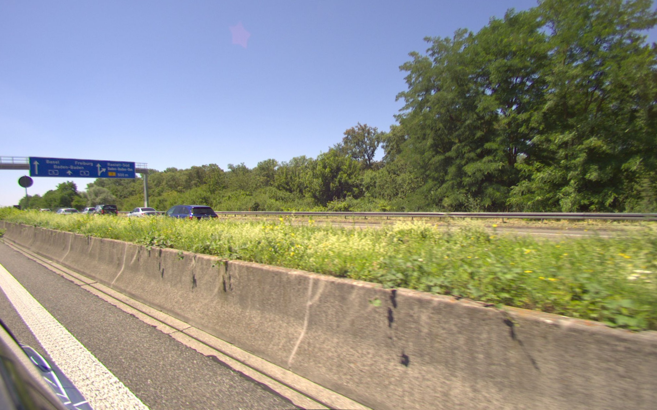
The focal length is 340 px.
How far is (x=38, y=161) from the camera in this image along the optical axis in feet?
158

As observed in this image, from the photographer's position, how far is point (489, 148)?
25.8 meters

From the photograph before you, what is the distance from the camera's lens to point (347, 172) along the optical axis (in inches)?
1381

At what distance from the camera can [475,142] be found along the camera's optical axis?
24794 millimetres

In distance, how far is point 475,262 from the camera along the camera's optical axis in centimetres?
270

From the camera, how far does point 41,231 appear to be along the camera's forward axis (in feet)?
36.7

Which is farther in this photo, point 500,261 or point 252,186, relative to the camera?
point 252,186

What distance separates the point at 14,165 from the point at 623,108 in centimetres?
6654

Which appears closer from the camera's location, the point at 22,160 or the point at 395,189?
the point at 395,189

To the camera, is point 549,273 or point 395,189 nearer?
point 549,273

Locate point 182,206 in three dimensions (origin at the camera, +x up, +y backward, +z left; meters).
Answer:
(-0.47, -52.14, 21.50)

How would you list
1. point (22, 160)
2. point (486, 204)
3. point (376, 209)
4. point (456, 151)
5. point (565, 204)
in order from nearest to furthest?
point (565, 204) < point (486, 204) < point (456, 151) < point (376, 209) < point (22, 160)

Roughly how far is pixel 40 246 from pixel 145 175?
52218mm

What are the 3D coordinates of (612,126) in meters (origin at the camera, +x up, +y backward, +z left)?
(4.31, -19.65, -16.63)

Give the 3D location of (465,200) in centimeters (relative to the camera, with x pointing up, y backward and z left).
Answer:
(22, -2354, -983)

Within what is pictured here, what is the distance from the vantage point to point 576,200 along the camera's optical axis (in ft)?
61.1

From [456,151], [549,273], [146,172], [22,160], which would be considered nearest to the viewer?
[549,273]

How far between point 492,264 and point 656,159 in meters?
22.7

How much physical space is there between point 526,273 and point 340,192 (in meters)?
32.1

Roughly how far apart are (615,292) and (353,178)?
3392 cm

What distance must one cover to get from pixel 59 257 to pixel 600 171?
79.9ft

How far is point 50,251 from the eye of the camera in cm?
1033

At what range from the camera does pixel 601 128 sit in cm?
2004
